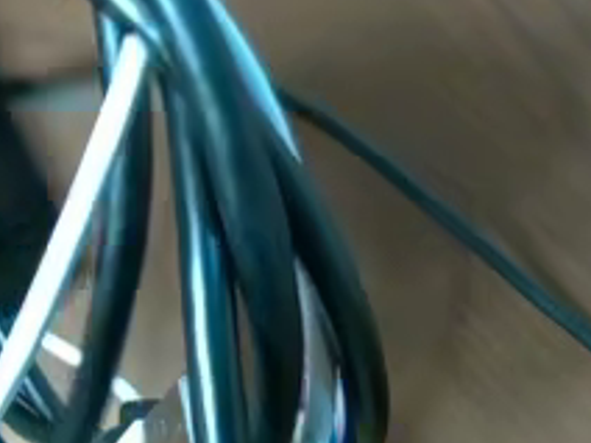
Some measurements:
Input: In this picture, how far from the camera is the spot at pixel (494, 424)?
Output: about 8.5 in
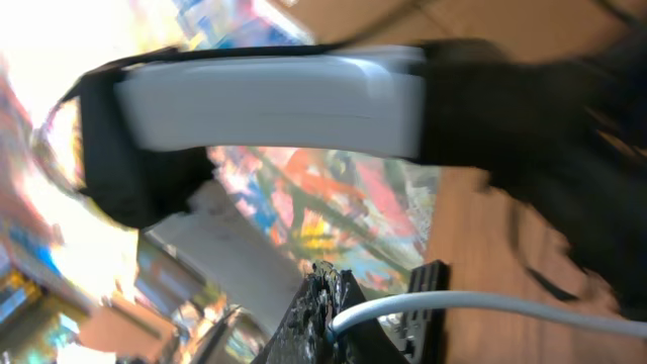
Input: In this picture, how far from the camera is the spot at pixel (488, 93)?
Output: about 6.0 in
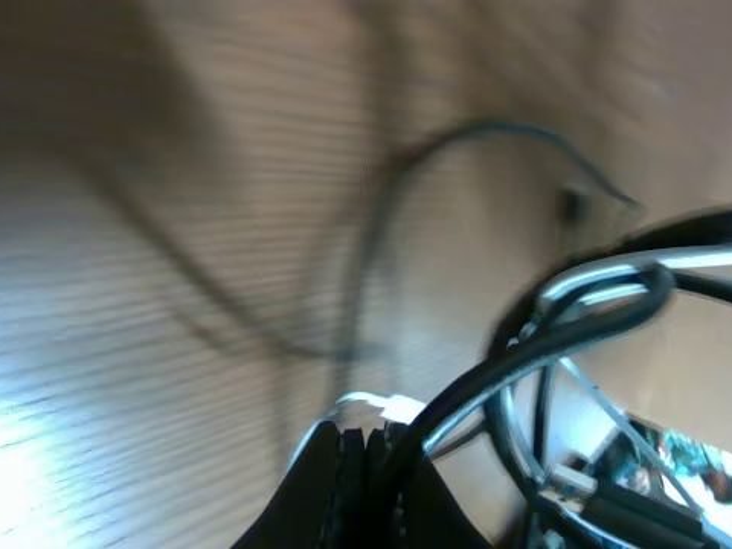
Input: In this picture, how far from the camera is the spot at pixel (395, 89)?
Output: about 6.8 in
